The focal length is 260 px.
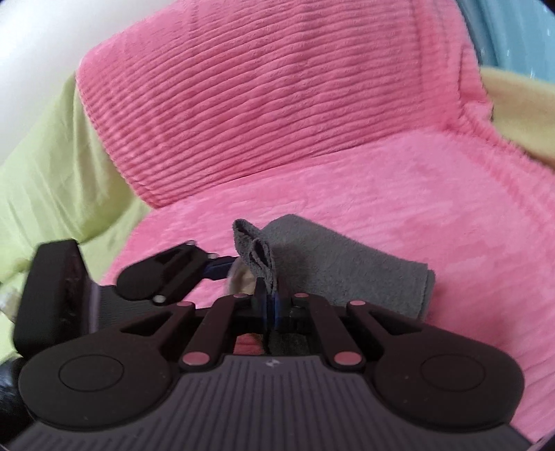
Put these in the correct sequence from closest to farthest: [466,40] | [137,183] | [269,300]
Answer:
[269,300] → [466,40] → [137,183]

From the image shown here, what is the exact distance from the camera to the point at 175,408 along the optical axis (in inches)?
1.50

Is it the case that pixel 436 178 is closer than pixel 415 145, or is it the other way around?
pixel 436 178

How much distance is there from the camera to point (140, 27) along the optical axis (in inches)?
13.74

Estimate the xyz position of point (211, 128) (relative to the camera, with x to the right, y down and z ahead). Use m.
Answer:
(-0.118, -0.172, 0.445)

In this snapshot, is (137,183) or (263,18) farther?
(137,183)

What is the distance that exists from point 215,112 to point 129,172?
23.5 cm

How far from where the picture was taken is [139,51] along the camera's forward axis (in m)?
0.362

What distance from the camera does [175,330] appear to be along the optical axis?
0.225 ft

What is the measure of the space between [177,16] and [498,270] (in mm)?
596

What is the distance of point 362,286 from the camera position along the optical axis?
0.145 meters

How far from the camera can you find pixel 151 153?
0.469m

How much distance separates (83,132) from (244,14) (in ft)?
1.406

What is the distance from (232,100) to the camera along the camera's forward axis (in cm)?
41.7

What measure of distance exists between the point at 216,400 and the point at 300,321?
53mm

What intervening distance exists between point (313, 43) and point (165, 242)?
429 millimetres

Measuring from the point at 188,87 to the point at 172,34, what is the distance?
11.4cm

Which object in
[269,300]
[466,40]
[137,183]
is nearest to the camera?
[269,300]

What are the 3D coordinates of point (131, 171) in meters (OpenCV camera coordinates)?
(-0.310, -0.113, 0.495)

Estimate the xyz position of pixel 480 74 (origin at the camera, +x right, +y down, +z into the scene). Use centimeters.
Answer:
(37.8, -28.0, 31.8)

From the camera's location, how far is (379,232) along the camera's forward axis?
0.279 meters

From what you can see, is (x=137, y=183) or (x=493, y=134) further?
(x=137, y=183)

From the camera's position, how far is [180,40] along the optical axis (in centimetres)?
35.7
